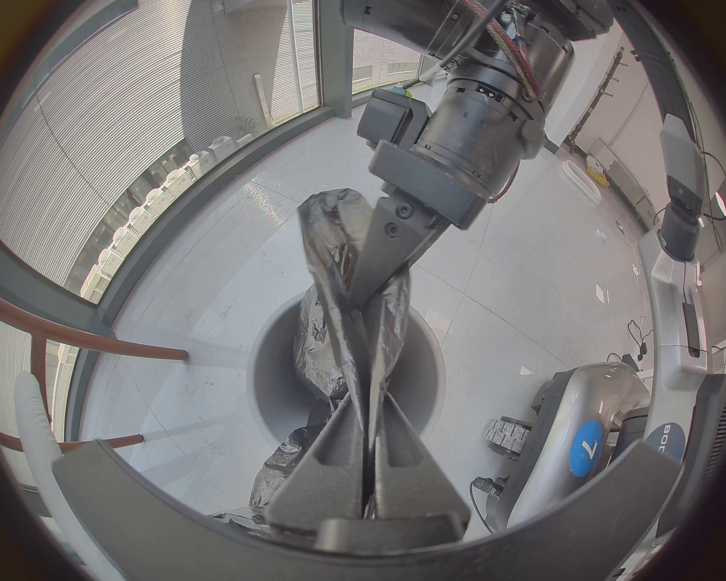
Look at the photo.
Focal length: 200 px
[request] What's the camera depth reading for the surface at (452, 453)?
[1] 36.0 centimeters
[2] 20.9 centimeters
[reply] [1]
[request] If I'm looking through this camera, how far away is the surface at (472, 386)?
[1] 19.5 centimeters
[2] 42.3 centimeters
[reply] [2]
[request] Is the surface at (300, 278) or is the surface at (219, 208) the farther one from the camera?
[1] the surface at (300, 278)
[2] the surface at (219, 208)
[reply] [2]
[request] What depth does the camera see the surface at (371, 196) at?
[1] 63.5 centimeters
[2] 44.0 centimeters
[3] 21.1 centimeters
[4] 30.5 centimeters
[reply] [1]
[request] From the camera, how far is the surface at (505, 429)?
[1] 74.8 centimeters
[2] 47.1 centimeters
[3] 18.6 centimeters
[4] 29.6 centimeters
[reply] [4]
[request] Give me the range from the camera to the surface at (224, 270).
[1] 32.3 centimeters
[2] 49.7 centimeters
[reply] [2]
